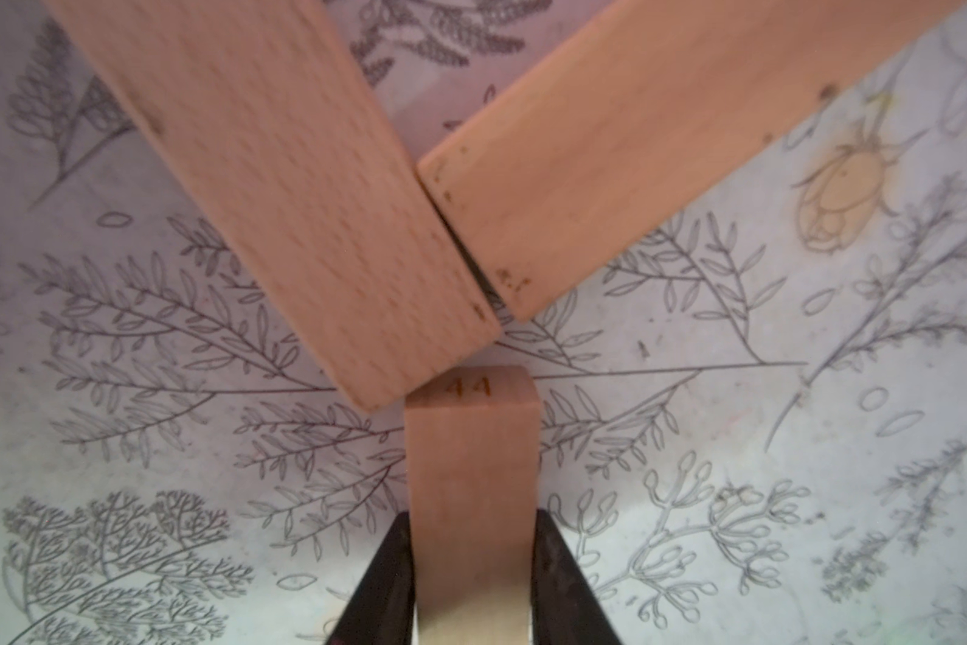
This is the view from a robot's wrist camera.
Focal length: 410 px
The sideways correction needed to align the end effector with the plain tan wooden bar near (785, 2) is 0.04 metres right.
